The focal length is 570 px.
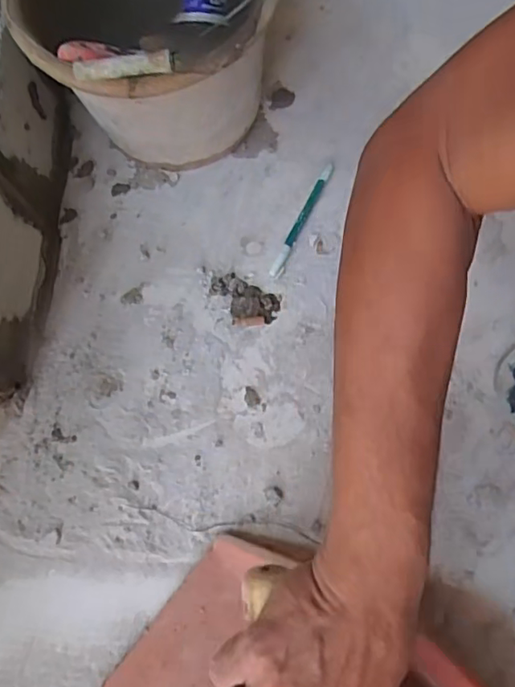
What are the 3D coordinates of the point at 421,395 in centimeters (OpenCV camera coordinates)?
(8.9, 2.8, 31.4)

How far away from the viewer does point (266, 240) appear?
0.623 metres

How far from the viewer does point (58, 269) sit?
62.2 centimetres

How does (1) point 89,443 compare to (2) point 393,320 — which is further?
(1) point 89,443

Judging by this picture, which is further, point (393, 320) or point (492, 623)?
point (492, 623)

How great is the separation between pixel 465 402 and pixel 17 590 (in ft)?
1.451

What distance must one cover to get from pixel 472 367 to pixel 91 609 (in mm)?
414

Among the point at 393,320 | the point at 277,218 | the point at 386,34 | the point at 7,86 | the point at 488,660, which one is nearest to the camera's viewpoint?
the point at 393,320

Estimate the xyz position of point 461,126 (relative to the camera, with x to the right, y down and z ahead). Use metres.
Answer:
(0.097, -0.103, 0.265)

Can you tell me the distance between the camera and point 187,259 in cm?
61.6

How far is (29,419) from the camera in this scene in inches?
22.40

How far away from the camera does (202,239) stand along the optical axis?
2.042 feet

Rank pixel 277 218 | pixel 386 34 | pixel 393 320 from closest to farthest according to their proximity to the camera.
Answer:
pixel 393 320
pixel 277 218
pixel 386 34

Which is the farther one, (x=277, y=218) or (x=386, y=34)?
(x=386, y=34)

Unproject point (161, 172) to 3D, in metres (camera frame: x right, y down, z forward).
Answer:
(-0.112, -0.199, 0.653)

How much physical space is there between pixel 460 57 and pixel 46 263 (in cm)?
47.2

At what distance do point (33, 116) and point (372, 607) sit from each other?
561 millimetres

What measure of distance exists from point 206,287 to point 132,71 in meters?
0.241

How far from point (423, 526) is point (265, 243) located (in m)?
0.373

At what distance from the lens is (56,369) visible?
585 millimetres

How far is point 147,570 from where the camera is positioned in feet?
1.722

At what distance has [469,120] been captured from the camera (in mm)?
260

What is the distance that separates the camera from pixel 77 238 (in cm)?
63.7
